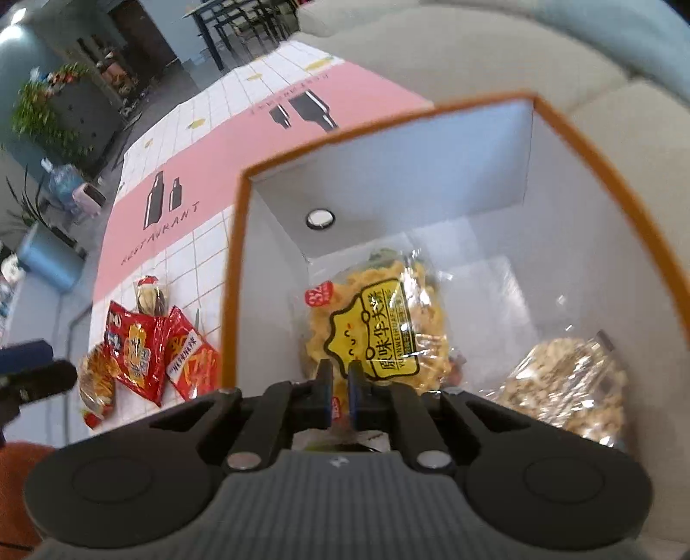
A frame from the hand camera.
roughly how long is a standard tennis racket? A standard adult tennis racket is about 27 inches (68.5 cm) long.
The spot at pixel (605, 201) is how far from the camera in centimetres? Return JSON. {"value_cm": 12.9}
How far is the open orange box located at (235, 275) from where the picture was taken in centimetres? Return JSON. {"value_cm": 16.3}
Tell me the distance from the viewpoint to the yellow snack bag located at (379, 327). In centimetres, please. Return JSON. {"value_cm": 17.0}
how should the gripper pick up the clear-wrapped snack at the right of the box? Grip it gently around the sides with light force so the contents don't get crushed.
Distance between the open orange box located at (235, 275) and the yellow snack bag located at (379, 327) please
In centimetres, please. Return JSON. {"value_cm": 8.1}
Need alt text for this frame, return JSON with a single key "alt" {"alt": "Wrist camera view of a gripper above an open box holding packaged snacks, with more snack packets on the table beside it"}
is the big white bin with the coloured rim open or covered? Open at the top
